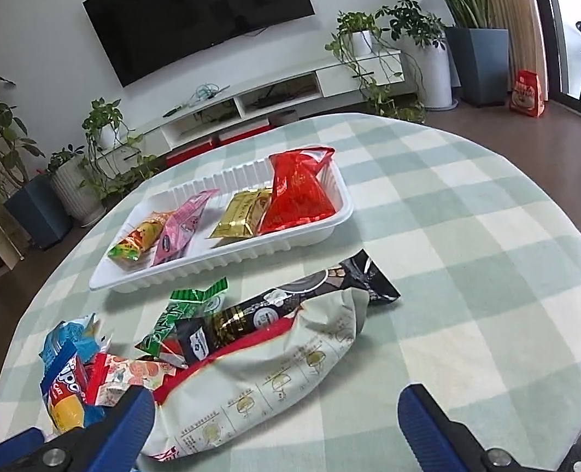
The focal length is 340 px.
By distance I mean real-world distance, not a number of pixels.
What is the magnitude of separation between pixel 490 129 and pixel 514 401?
6.151 feet

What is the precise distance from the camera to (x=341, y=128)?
52.3 cm

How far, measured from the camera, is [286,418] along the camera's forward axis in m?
0.167

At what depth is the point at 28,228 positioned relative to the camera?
202.5cm

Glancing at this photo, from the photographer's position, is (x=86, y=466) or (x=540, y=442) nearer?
(x=86, y=466)

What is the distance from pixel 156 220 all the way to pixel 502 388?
398mm

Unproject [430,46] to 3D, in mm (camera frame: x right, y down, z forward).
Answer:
(830, -1174, 1657)

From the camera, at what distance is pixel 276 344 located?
0.562 feet

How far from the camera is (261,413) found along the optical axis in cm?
16.1

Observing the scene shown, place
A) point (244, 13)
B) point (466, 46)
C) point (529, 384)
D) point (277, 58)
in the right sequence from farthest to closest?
point (277, 58) > point (244, 13) > point (466, 46) > point (529, 384)

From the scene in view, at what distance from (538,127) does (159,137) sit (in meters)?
2.287

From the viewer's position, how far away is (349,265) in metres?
0.229

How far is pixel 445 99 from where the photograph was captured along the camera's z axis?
6.132ft

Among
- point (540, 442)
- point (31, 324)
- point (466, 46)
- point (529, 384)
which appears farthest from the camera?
point (466, 46)

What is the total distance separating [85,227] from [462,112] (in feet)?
8.793

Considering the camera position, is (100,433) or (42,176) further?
(42,176)

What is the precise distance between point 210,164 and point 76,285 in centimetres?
29.7

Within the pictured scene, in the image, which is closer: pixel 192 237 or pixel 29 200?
pixel 192 237

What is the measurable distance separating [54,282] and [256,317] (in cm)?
41.9

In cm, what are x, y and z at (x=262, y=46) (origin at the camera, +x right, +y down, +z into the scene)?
(-16.8, -127.1, 197.0)

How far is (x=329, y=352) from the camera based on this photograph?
0.169 meters

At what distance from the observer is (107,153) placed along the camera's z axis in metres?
1.934

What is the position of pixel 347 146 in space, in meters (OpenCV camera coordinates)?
(0.081, -0.129, 0.464)
